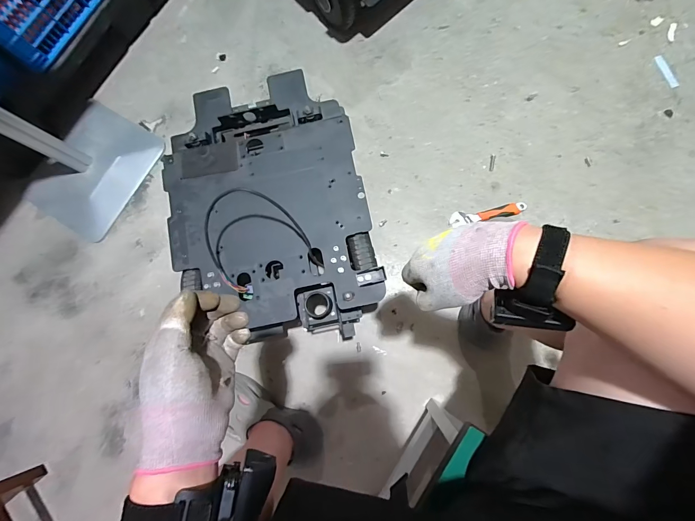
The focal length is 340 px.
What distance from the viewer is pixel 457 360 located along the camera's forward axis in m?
0.804

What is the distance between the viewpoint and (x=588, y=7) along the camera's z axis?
0.900 metres

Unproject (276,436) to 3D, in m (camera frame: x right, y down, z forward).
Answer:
(-0.137, 0.338, 0.655)

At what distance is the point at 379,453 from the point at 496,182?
71.0cm

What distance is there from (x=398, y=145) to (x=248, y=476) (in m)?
0.804

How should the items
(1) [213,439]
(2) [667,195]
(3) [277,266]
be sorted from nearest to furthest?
(1) [213,439] < (3) [277,266] < (2) [667,195]

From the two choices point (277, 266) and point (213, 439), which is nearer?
point (213, 439)

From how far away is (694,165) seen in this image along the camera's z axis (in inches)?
32.63

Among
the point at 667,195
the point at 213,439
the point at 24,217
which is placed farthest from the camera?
the point at 24,217

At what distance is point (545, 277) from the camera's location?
0.275m

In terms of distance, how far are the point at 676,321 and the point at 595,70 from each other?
91.4 centimetres

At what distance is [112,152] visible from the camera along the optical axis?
3.192 ft

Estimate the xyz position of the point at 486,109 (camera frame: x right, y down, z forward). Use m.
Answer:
(0.362, -0.393, 0.887)

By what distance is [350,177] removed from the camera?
2.345ft

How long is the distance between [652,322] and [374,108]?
0.816m

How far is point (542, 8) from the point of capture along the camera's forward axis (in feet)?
3.018

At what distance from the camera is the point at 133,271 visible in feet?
2.957

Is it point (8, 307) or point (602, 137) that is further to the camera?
point (8, 307)

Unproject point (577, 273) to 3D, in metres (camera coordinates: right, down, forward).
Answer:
(0.181, 0.010, 0.269)

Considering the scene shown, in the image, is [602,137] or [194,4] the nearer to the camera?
[602,137]

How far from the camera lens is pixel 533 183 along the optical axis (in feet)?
2.793

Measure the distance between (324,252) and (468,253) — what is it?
40.3 cm

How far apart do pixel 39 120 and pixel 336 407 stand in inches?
42.65
